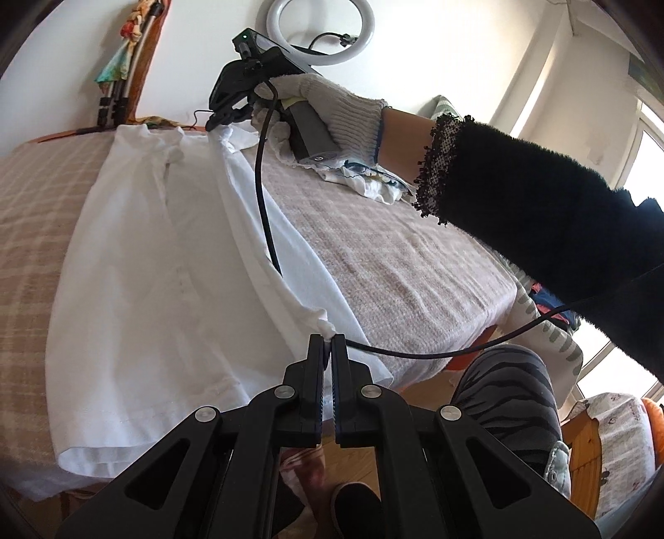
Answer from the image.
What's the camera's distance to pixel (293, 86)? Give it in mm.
190 millimetres
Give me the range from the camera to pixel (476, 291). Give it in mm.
383 millimetres
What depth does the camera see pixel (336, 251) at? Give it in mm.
282 millimetres
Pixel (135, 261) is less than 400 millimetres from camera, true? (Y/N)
Y
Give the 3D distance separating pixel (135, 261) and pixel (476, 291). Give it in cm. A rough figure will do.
46 centimetres
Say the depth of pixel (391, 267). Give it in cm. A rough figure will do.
30 centimetres
